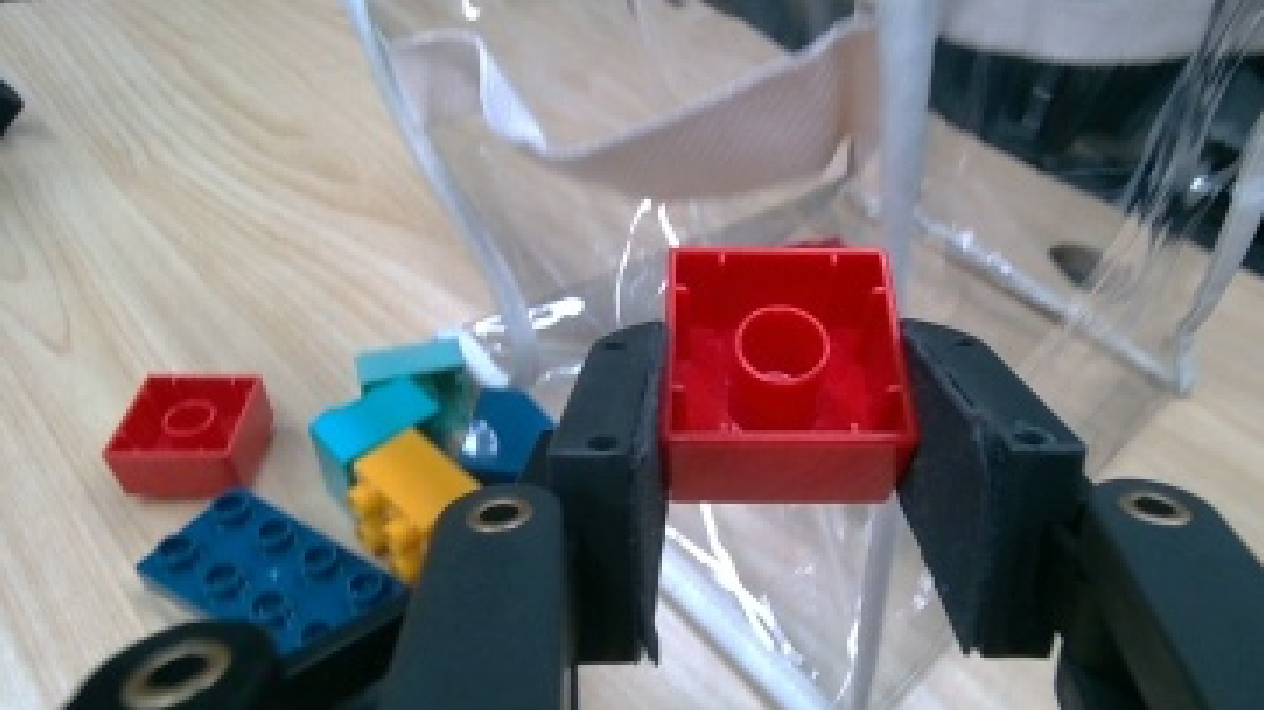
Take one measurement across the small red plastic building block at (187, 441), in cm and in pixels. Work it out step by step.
Real size ≈ 3.6 cm
Edges: (187, 375), (187, 494)
Size in pixels = 494 - 375 = 119 px
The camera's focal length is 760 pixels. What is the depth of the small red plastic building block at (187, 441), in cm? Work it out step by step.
Distance from the camera = focal length × real size / size in pixels = 760 × 3.6 / 119 = 23.0 cm
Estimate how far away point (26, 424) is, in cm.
23.5
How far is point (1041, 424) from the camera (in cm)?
7.4
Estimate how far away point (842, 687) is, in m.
0.214
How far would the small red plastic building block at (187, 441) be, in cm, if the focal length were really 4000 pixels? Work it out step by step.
Distance from the camera = focal length × real size / size in pixels = 4000 × 3.6 / 119 = 121.0 cm
